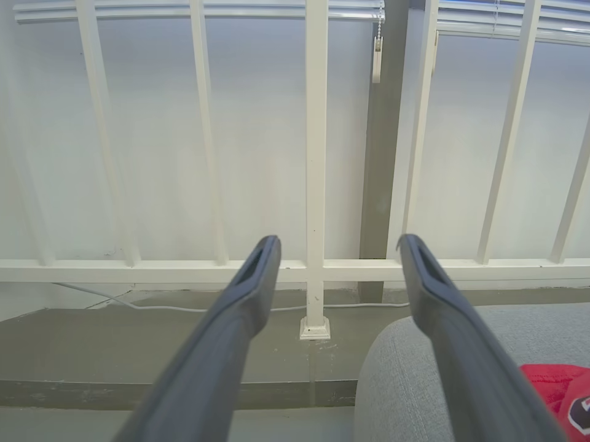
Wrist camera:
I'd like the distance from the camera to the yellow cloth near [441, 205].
I can't tell, because I don't see any yellow cloth.
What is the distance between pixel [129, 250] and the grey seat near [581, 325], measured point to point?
~800 millimetres
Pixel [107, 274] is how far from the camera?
About 703 millimetres.
